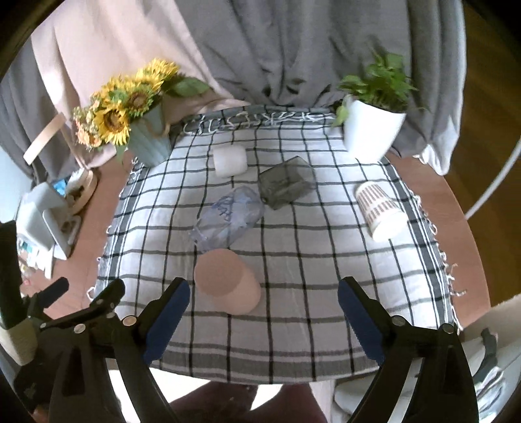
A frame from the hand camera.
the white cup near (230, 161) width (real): 6.7 centimeters.
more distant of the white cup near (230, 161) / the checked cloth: The white cup.
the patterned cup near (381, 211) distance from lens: 28.2 centimeters.
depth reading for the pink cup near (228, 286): 19.7 centimeters.
